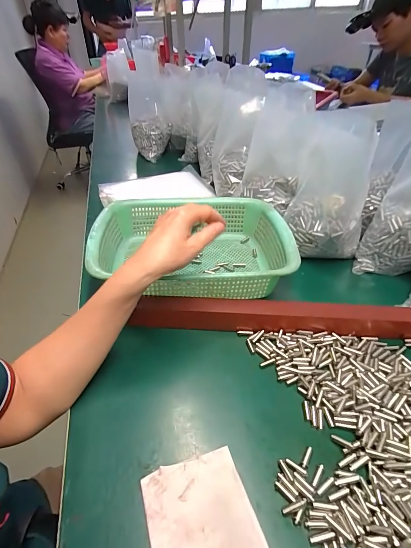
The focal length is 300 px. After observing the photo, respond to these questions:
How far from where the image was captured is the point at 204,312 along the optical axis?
1.279 ft

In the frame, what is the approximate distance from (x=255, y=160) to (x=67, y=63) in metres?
1.79

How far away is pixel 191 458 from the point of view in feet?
0.95

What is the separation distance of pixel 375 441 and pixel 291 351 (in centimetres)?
11.9

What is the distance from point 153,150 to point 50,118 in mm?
1599

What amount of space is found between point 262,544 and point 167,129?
932mm

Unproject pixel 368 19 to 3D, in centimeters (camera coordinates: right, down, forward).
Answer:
(62.7, -98.7, 116.5)

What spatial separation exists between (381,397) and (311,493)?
0.13 meters

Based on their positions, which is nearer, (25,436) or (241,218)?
(25,436)

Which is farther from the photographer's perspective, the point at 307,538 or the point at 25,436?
the point at 25,436

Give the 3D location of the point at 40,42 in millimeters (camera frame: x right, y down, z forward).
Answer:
(-961, -1341, 1657)

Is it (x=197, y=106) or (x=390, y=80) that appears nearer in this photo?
(x=197, y=106)

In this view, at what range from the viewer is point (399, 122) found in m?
0.50

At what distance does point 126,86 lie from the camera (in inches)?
55.85

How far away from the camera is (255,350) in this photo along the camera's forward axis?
38.9cm

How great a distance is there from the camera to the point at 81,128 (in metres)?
2.03

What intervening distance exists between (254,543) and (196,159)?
2.755ft

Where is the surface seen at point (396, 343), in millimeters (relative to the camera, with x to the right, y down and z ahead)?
(249, 90, 404)

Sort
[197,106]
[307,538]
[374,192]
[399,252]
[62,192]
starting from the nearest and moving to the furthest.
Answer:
[307,538] → [399,252] → [374,192] → [197,106] → [62,192]

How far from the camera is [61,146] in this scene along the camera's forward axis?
213.8 cm

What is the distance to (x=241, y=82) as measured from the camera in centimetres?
83.6

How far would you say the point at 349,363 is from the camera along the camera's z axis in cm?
37.2

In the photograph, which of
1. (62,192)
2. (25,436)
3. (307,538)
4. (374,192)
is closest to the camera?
(307,538)
